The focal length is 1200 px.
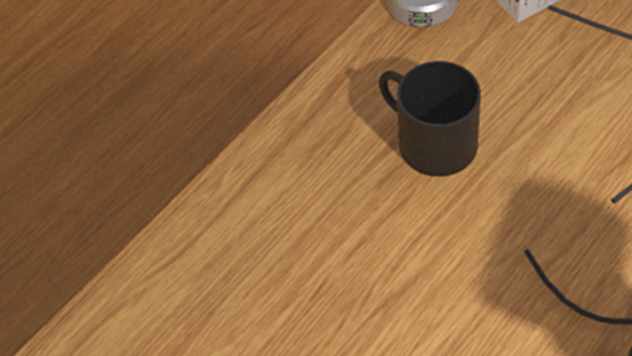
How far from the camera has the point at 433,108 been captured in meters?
1.33

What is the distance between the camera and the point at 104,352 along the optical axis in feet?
3.98

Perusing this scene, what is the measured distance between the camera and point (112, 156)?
2235 mm

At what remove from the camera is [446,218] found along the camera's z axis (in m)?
1.27

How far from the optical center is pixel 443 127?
122.2 centimetres

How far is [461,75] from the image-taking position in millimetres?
1270

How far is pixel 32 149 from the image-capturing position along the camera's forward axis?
2.26m

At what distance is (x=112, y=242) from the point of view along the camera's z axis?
83.87 inches
